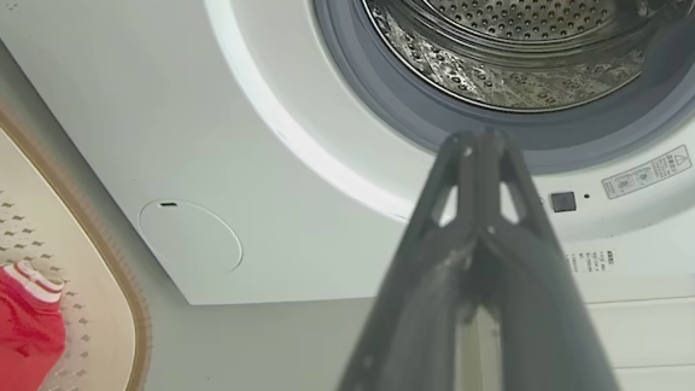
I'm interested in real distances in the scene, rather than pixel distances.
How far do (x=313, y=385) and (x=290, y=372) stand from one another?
2.94 inches

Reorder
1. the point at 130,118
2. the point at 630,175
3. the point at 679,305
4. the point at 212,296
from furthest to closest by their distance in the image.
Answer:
the point at 679,305 → the point at 212,296 → the point at 130,118 → the point at 630,175

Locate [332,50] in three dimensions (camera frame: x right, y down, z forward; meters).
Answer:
(-0.014, -0.123, 0.506)

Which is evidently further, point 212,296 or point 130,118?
point 212,296

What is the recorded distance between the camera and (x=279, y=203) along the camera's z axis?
2.044ft

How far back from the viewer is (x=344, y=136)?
564mm

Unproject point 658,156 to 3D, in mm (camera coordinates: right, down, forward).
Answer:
(273, -31, 487)

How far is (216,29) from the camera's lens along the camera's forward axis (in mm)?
506

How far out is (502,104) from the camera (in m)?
0.556

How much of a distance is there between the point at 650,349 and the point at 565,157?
1480mm

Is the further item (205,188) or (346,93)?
(205,188)

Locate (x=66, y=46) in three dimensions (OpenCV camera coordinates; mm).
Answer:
(-240, -132, 565)

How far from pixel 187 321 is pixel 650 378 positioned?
56.98 inches

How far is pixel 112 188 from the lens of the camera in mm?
679

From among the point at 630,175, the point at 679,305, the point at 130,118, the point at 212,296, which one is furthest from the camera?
the point at 679,305

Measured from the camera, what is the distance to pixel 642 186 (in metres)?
0.511

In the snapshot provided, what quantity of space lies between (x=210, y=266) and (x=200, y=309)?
14.2 centimetres

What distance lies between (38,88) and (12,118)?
0.179 m

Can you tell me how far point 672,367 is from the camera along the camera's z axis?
1648 mm

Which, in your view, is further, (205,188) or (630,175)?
(205,188)

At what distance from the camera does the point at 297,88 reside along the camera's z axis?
54.0 cm

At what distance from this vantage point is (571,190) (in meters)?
0.538

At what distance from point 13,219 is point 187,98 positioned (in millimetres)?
156
